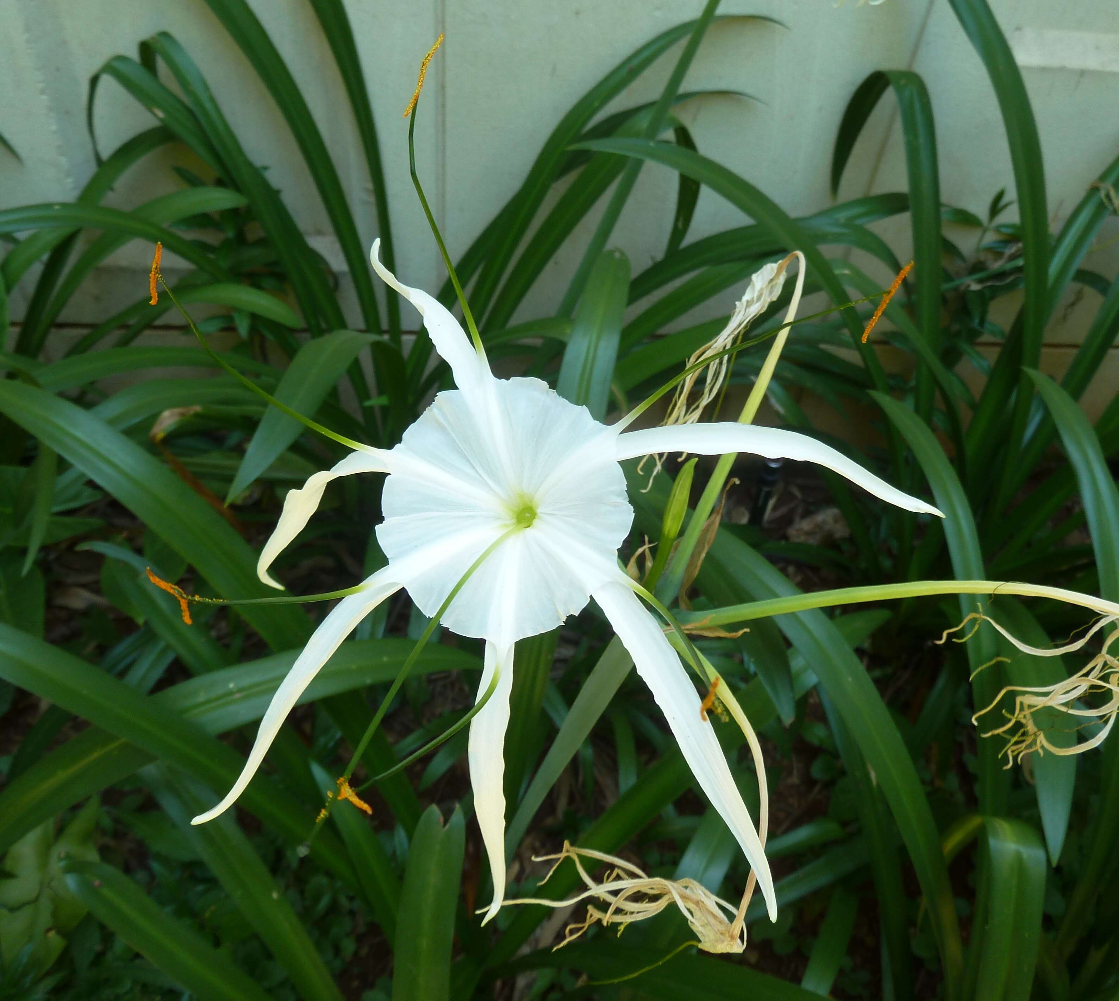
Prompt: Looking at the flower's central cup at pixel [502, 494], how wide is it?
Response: 0.065m.

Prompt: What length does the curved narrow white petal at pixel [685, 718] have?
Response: 0.086m.

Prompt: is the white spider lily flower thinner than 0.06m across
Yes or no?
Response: No.

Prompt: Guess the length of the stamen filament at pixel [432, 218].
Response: 0.078m.

